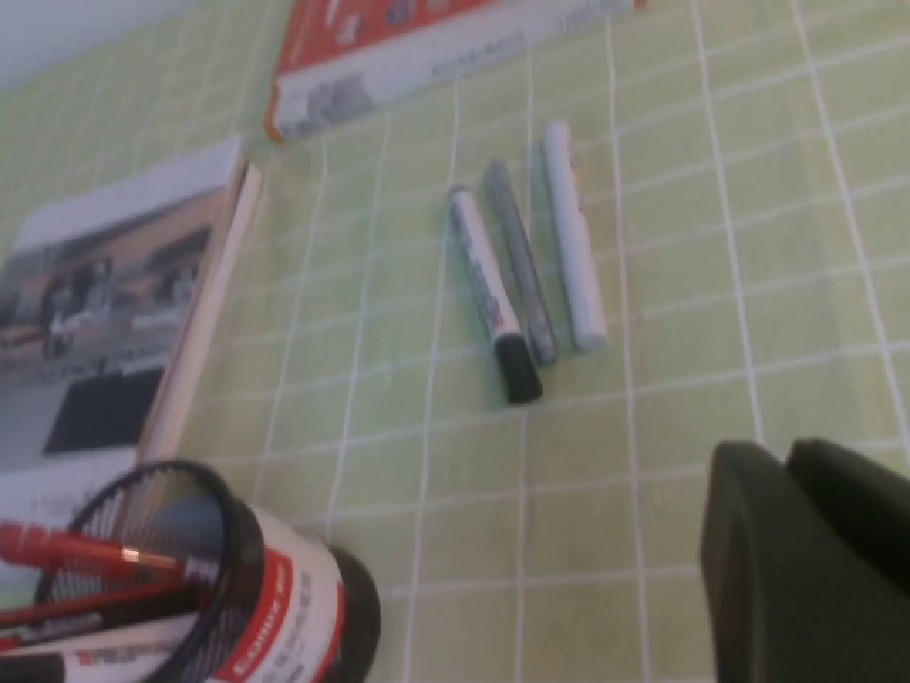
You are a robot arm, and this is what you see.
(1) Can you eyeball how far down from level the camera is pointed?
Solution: 46°.
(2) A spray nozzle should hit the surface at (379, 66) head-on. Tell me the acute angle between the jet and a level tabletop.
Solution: 30°.
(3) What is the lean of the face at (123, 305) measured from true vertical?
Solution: 88°.
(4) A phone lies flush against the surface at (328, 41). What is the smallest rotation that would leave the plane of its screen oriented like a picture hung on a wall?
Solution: 89°.
